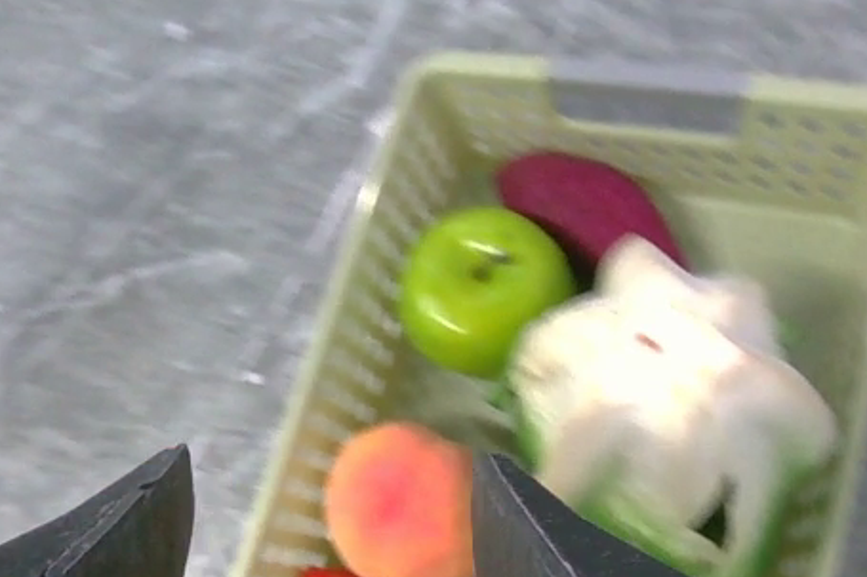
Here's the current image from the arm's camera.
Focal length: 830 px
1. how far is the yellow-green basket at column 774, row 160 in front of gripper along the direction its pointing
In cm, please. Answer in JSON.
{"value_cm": 21.4}
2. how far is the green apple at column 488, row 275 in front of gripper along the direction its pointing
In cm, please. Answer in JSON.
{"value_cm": 17.5}
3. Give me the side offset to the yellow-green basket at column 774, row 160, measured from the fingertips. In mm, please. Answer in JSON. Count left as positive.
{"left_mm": -181}
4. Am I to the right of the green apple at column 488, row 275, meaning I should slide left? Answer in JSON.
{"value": false}
